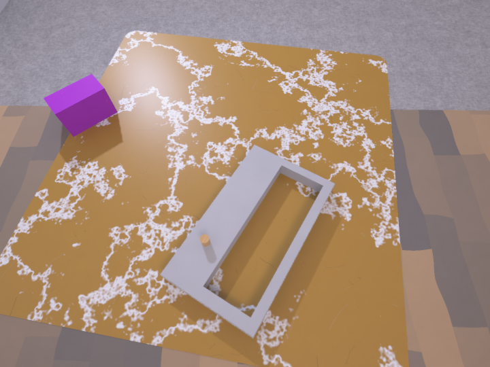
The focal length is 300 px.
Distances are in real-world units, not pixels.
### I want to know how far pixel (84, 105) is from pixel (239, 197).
0.19 m

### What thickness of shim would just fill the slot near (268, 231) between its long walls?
0.04 m

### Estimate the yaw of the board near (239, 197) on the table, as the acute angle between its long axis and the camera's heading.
33°

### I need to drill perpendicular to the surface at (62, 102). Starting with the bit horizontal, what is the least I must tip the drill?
90°

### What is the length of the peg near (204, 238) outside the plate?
0.01 m

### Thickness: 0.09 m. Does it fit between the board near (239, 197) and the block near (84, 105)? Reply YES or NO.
YES

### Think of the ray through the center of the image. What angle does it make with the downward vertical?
29°

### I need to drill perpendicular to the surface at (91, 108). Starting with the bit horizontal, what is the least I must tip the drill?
0°

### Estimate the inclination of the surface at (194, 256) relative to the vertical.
90°

